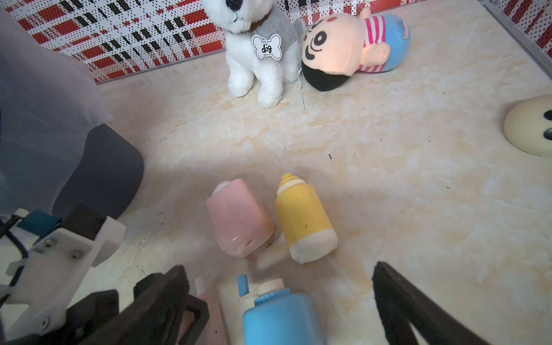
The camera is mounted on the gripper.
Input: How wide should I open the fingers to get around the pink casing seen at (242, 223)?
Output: 5.7 cm
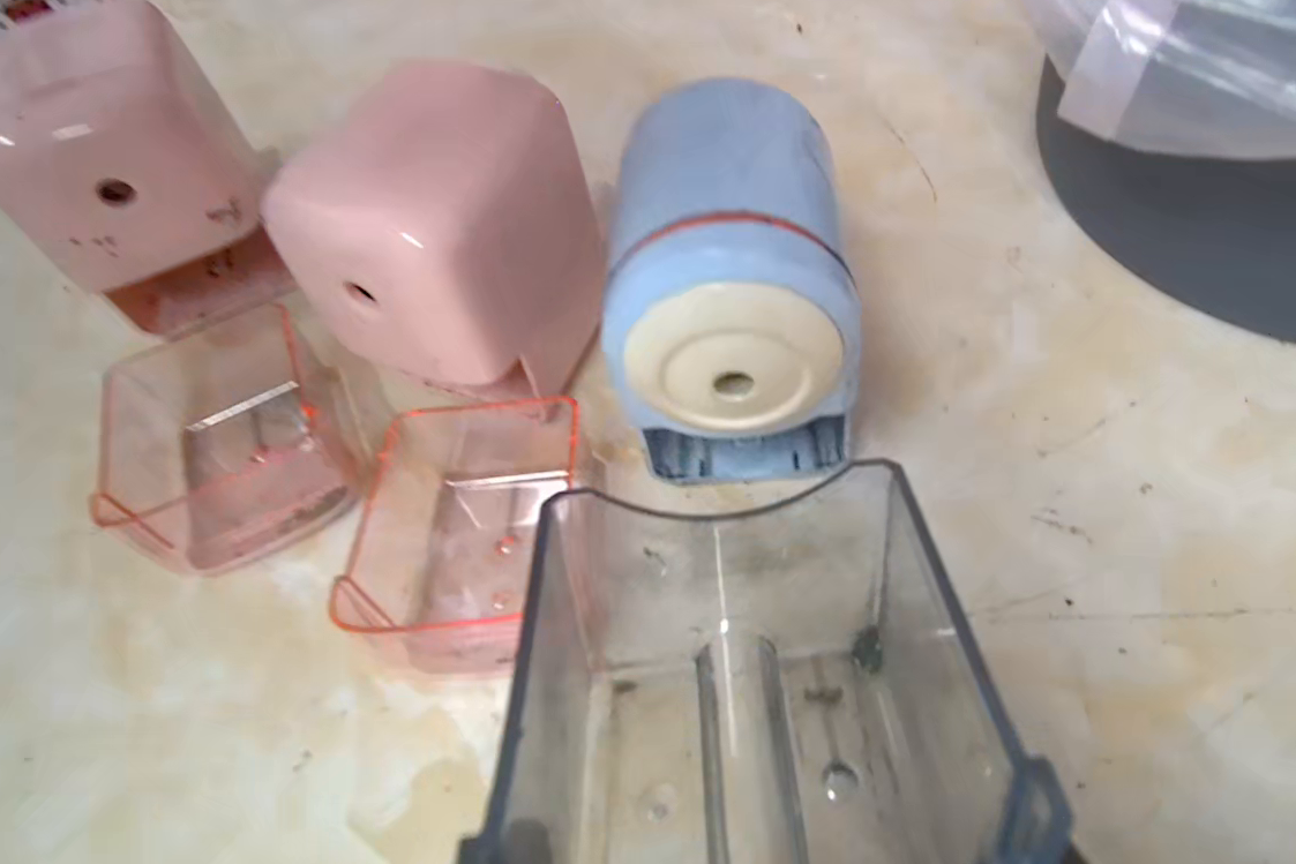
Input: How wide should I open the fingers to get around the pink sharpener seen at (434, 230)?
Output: 8.1 cm
